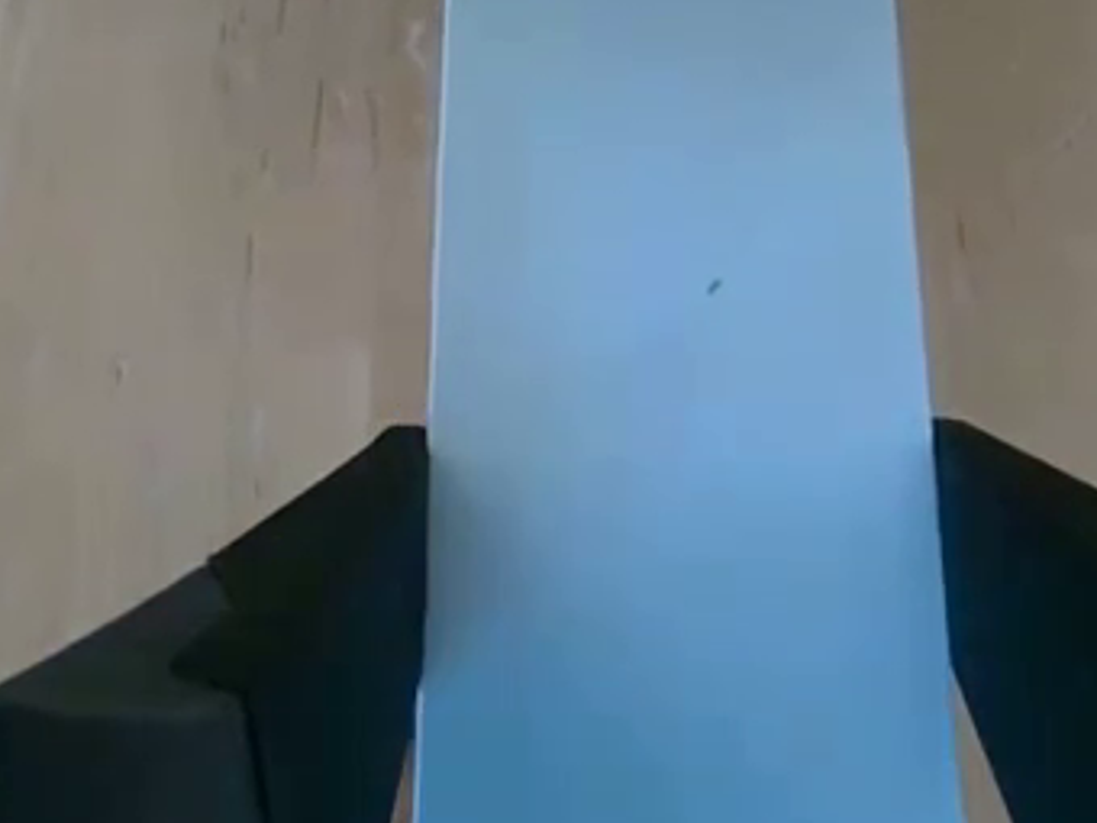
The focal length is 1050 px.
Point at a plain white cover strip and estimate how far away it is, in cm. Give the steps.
Pixel: (672, 379)
Opposite edges: (430, 398), (927, 398)
Apparent size = 927 − 430 = 497 px
Actual size ≈ 4.9 cm
Depth = focal length × actual size / apparent size = 1050 × 4.9 / 497 = 10.4 cm
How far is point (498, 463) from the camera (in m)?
0.101
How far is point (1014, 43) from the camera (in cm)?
17.5
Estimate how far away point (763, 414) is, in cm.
10.3
